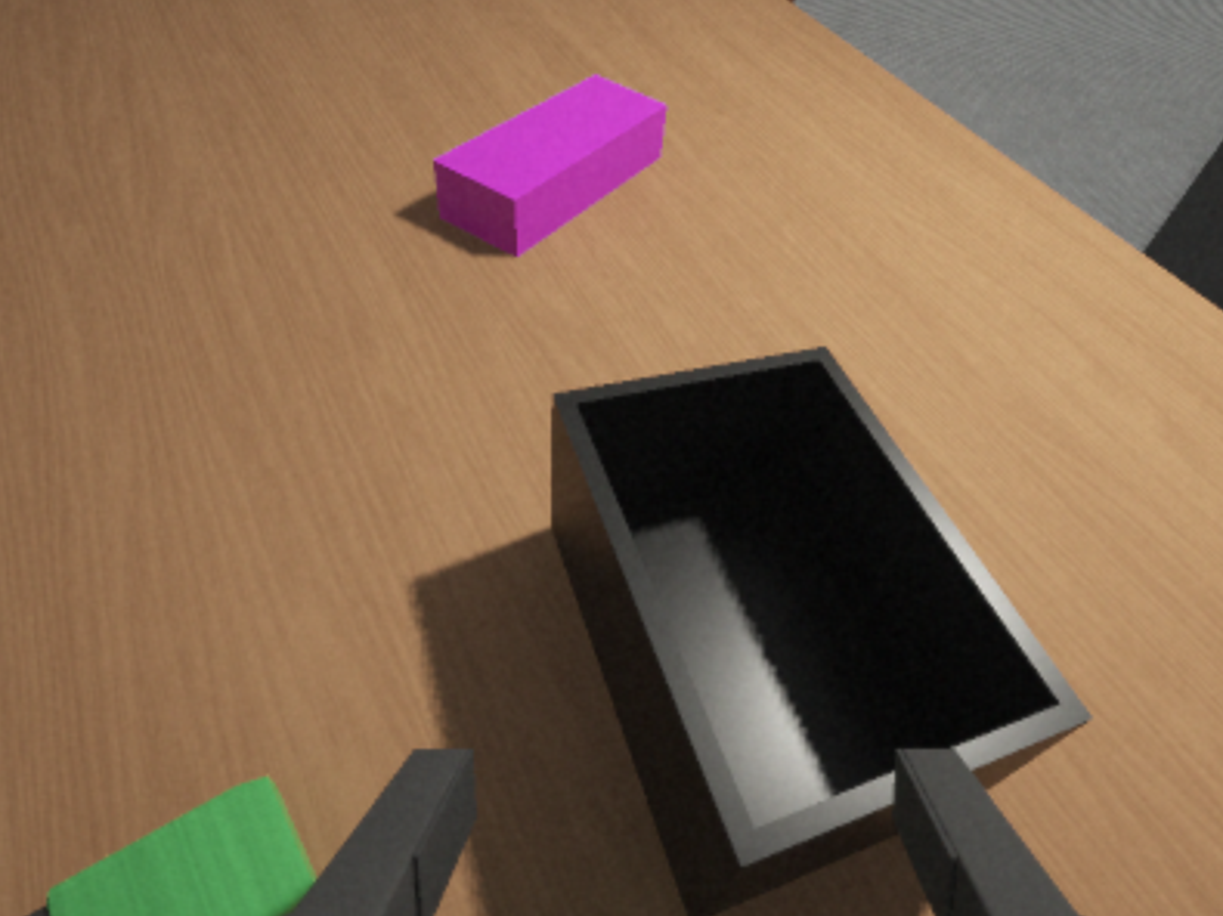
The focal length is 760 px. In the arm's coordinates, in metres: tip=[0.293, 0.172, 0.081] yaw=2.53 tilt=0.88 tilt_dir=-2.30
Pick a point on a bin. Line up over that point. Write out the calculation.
Bin: at (781, 617)
Spot straight below the gripper: (645, 870)
Offset right in the image ≈ 0.037 m
Offset up in the image ≈ 0.067 m
Image right, in the arm's axes = (cos(yaw), sin(yaw)) = (cos(2.53), sin(2.53)) = (-0.819, 0.574)
Image up, in the arm's axes = (-sin(yaw), cos(yaw)) = (-0.574, -0.819)
Move = offset right × image right + offset up × image up = 0.037 × (-0.819, 0.574) + 0.067 × (-0.574, -0.819) = (-0.069, -0.034) m
New position = tip + move = (0.293, 0.172) + (-0.069, -0.034) = (0.224, 0.138) m
Distance to move = √((-0.069)² + (-0.034)²) = 0.077 m
Already lined up (within 0.02 m)? 0.077 ≥ 0.02, so no
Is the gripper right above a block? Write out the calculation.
Block: at (549, 162)
Spot straight below the gripper: (645, 870)
Offset right in the image ≈ -0.052 m
Offset up in the image ≈ 0.258 m
Image right, in the arm's axes = (cos(yaw), sin(yaw)) = (cos(2.53), sin(2.53)) = (-0.819, 0.574)
Image up, in the arm's axes = (-sin(yaw), cos(yaw)) = (-0.574, -0.819)
Move = offset right × image right + offset up × image up = -0.052 × (-0.819, 0.574) + 0.258 × (-0.574, -0.819) = (-0.106, -0.241) m
New position = tip + move = (0.293, 0.172) + (-0.106, -0.241) = (0.187, -0.069) m
Distance to move = √((-0.106)² + (-0.241)²) = 0.263 m
Lined up (within 0.02 m)? 0.263 ≥ 0.02, so no
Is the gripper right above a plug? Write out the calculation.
Plug: at (156, 898)
Spot straight below the gripper: (645, 870)
Offset right in the image ≈ -0.099 m
Offset up in the image ≈ -0.011 m
Image right, in the arm's axes = (cos(yaw), sin(yaw)) = (cos(2.53), sin(2.53)) = (-0.819, 0.574)
Image up, in the arm's axes = (-sin(yaw), cos(yaw)) = (-0.574, -0.819)
Move = offset right × image right + offset up × image up = -0.099 × (-0.819, 0.574) + (-0.011) × (-0.574, -0.819) = (0.087, -0.048) m
New position = tip + move = (0.293, 0.172) + (0.087, -0.048) = (0.380, 0.124) m
Distance to move = √(0.087² + (-0.048)²) = 0.099 m
Lined up (within 0.02 m)? 0.099 ≥ 0.02, so no
